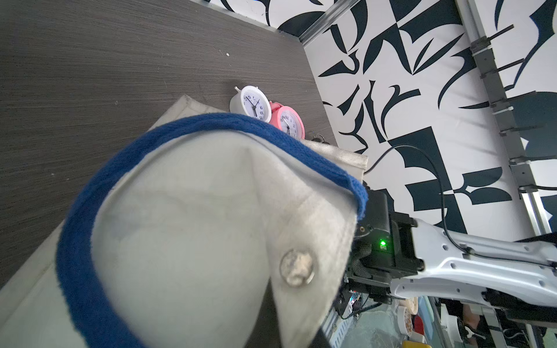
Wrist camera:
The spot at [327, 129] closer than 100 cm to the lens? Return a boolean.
True
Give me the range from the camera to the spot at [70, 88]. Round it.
25 cm.
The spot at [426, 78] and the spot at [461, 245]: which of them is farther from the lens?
The spot at [426, 78].
